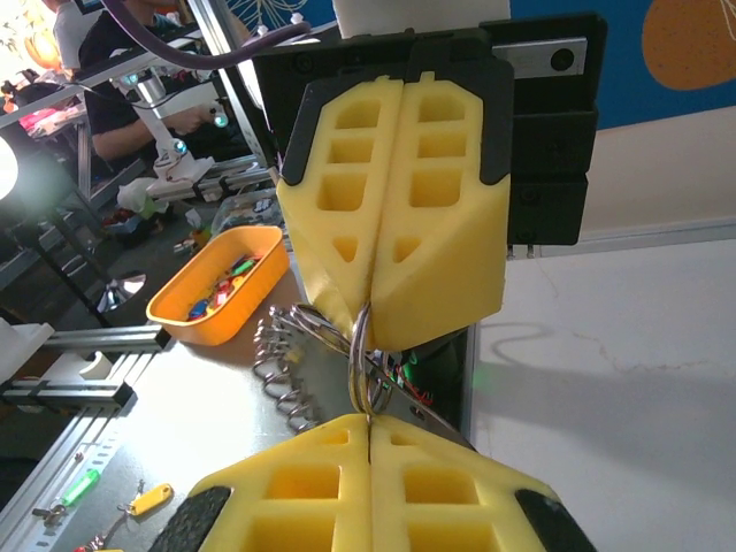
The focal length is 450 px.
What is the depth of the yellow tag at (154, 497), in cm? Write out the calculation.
Physical size ~ 5.0 cm
Edge pixels: (130, 511), (171, 488)
Apparent size = sqrt((171 - 130)**2 + (511 - 488)**2) = 47 px
Distance from the camera = focal length * physical size / apparent size = 450 * 5.0 / 47 = 47.9 cm
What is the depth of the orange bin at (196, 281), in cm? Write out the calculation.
Physical size ~ 24.7 cm
Edge pixels: (173, 336), (280, 229)
Apparent size = sqrt((280 - 173)**2 + (336 - 229)**2) = 151 px
Distance from the camera = focal length * physical size / apparent size = 450 * 24.7 / 151 = 73.6 cm
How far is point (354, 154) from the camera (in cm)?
10.6
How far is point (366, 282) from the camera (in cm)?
8.5
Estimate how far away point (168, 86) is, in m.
0.786
